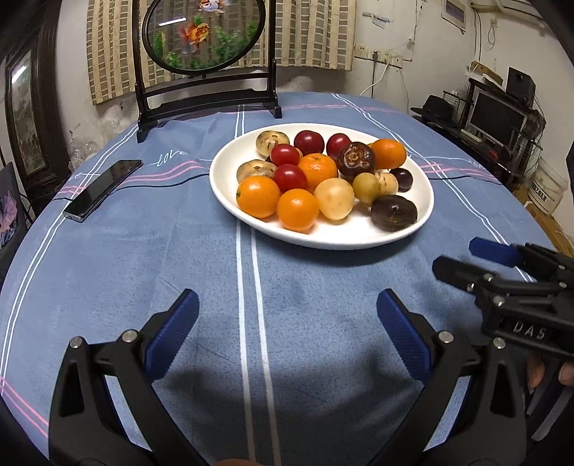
For the surface at <291, 265> versus the surface at <192, 144>, the deeper object is the surface at <192, 144>.
Between the surface at <124, 197> and the surface at <290, 127>, the one lying at greater depth is the surface at <290, 127>.
The surface at <167, 176> sits 27 centimetres from the camera.
Measured in 3D, the distance from the surface at <167, 176> to the surface at <192, 144> is 10 centimetres.
Between the surface at <291, 265> and the surface at <290, 127>, the distance is 24 centimetres.
The segment joining the surface at <448, 291> and the surface at <124, 197> has a length of 38 centimetres.
The distance from the camera to the surface at <472, 186> is 27 centimetres.
